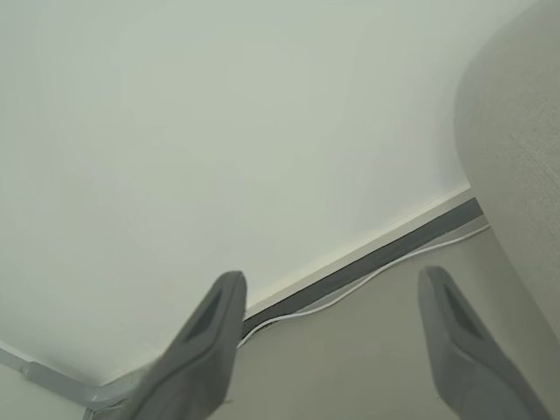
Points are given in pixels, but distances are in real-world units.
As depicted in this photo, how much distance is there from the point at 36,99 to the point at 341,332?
590mm

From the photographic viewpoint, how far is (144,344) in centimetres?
95.4

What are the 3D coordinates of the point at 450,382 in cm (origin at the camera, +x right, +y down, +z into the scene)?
(3.3, 3.4, 7.9)

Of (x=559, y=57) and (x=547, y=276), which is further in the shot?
(x=559, y=57)

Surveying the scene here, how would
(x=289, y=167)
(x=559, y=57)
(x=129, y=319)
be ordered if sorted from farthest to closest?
1. (x=129, y=319)
2. (x=289, y=167)
3. (x=559, y=57)

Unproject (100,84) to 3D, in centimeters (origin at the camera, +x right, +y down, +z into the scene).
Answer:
(-23.9, -16.8, 61.6)

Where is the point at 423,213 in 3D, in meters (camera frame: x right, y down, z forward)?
(0.254, 0.004, 0.742)

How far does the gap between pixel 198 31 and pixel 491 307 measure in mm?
555

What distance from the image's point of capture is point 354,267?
813mm

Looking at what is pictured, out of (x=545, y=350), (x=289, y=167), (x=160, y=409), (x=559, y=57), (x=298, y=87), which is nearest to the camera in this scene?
(x=160, y=409)

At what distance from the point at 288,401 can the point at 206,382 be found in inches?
28.08

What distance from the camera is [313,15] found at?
559 mm

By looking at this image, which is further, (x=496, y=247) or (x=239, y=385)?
(x=239, y=385)

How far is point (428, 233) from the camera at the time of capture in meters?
0.763

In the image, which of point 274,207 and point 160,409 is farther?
point 274,207

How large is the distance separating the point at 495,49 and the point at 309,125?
0.294 metres

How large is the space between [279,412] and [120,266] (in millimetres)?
390

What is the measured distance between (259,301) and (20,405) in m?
0.525

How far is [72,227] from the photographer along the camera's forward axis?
76.2 cm

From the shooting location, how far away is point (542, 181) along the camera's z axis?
0.913ft

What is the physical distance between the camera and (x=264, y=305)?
86.4cm

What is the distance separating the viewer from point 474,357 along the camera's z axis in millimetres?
74

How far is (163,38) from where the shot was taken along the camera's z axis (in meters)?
0.579
